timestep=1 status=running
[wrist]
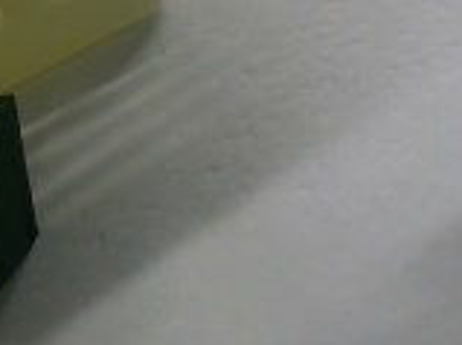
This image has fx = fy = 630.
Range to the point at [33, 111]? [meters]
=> 0.106 m.
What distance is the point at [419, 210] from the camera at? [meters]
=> 0.095 m.
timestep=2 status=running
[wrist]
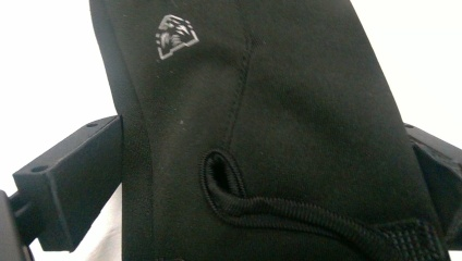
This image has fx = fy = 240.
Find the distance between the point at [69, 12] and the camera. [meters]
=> 0.125 m.
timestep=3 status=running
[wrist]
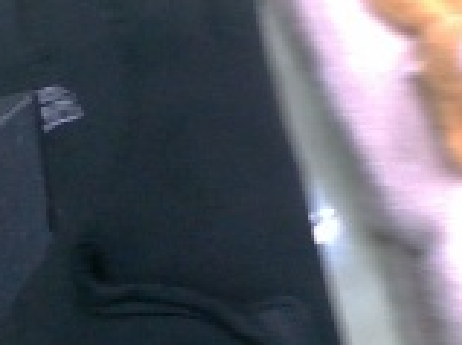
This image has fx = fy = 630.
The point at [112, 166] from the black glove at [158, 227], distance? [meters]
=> 0.022 m.
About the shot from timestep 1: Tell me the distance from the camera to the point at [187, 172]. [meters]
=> 0.100 m.
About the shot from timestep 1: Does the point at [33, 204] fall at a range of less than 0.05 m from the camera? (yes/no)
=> No.
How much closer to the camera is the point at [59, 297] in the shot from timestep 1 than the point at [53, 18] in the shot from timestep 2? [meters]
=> 0.034 m.
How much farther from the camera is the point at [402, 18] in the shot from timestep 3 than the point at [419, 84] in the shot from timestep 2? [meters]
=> 0.058 m.
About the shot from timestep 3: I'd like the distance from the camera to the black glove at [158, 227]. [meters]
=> 0.166 m.
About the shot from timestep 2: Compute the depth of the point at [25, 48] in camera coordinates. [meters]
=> 0.124 m.
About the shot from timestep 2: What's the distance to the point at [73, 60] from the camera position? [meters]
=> 0.123 m.
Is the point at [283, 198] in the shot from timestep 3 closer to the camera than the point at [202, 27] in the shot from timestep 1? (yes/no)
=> No.
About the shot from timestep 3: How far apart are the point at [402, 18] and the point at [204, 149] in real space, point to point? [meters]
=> 0.068 m.
